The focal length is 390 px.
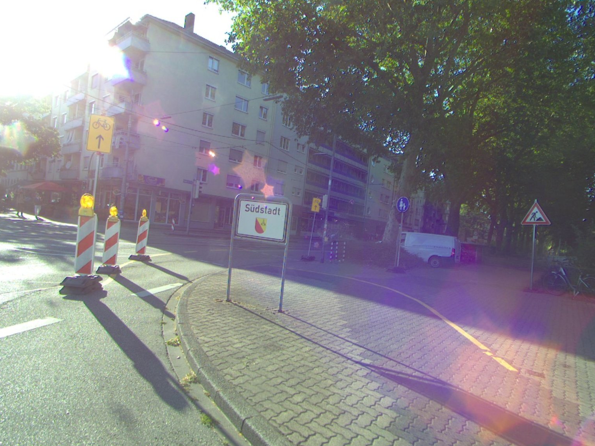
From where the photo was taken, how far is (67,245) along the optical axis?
41.5ft

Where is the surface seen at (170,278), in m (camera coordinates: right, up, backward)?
(-2.98, -1.26, -8.95)

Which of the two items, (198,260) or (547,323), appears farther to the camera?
(198,260)

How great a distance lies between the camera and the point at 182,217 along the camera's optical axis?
37.6 m

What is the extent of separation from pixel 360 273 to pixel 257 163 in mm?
31946

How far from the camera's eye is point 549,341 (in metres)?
6.44

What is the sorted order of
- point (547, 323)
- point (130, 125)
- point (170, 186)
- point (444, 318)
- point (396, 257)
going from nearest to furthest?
1. point (444, 318)
2. point (547, 323)
3. point (396, 257)
4. point (130, 125)
5. point (170, 186)

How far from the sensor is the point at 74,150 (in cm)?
4122

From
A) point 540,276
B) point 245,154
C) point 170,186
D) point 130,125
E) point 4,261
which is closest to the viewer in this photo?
point 4,261

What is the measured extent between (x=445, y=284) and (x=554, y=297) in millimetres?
3168

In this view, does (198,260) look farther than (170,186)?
No

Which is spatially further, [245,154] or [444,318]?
[245,154]

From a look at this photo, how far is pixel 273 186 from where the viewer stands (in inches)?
1827

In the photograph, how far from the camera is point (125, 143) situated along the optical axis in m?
30.7

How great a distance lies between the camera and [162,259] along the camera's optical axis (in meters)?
12.4

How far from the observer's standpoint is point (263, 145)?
44.5m

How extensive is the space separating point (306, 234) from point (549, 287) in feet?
136

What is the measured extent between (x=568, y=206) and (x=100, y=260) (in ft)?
67.6

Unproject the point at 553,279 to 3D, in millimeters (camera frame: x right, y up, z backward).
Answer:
(8176, -1732, -12423)

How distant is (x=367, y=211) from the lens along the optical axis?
72924 millimetres

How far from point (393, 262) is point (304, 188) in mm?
34211

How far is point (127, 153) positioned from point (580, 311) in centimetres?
3065

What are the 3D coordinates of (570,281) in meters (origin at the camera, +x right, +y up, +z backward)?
(8.32, -1.72, -11.83)
